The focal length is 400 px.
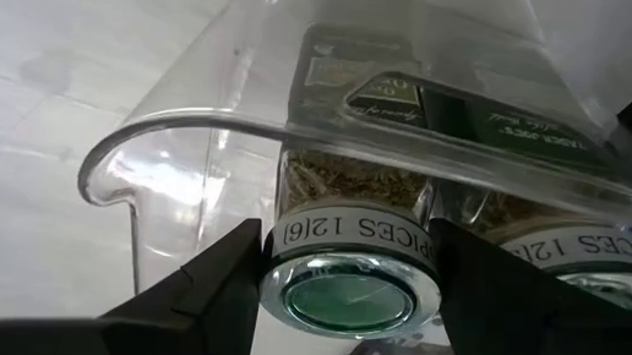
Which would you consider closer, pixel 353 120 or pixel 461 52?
pixel 353 120

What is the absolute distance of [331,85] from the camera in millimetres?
126

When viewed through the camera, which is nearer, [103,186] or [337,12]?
[337,12]

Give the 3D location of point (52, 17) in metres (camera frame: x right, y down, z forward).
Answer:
(-0.108, -0.065, 0.158)

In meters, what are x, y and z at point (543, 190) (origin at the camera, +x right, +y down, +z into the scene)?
(0.065, 0.004, 0.114)

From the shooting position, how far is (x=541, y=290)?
67mm

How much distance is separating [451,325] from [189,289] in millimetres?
60

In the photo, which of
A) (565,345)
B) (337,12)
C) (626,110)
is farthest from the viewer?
(626,110)

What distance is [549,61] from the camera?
0.161 metres

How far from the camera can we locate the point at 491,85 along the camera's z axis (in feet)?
0.539

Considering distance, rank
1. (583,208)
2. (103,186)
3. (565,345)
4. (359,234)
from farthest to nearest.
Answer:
(103,186), (583,208), (359,234), (565,345)

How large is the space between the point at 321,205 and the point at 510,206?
2.45 inches

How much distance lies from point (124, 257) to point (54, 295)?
0.113 meters

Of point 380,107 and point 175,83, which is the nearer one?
point 380,107

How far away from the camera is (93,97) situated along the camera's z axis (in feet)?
0.609

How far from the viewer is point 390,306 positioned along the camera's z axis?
0.092 m

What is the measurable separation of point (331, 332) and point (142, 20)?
5.44 inches

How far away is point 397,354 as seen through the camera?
13.59 inches

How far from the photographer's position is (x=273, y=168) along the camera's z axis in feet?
0.686

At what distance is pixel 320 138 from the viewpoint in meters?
0.104

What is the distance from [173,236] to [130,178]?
0.057 metres

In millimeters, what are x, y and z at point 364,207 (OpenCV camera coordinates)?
(11, 7, 89)

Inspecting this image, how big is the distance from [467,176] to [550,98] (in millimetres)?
93
